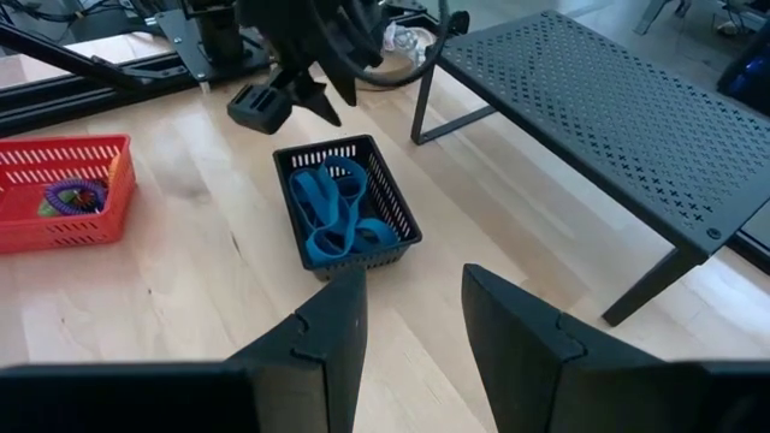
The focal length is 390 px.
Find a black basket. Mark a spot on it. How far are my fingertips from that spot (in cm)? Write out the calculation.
Where the fingertips would meet: pixel (421, 281), depth: about 10.9 cm
Black basket: pixel (383, 205), depth: about 42.5 cm
Forward = object depth - fingertip depth = 42.5 - 10.9 = 31.6 cm
Right of the fingertips: about -1.1 cm
Down from the fingertips: about -2.9 cm
Straight-line distance = sqrt(forward^2 + right^2 + down^2) = sqrt(31.6^2 + (-1.1)^2 + (-2.9)^2) = 31.8 cm
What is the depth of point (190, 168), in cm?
46.5
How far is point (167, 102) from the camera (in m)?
0.534
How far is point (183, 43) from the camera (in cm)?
58.4
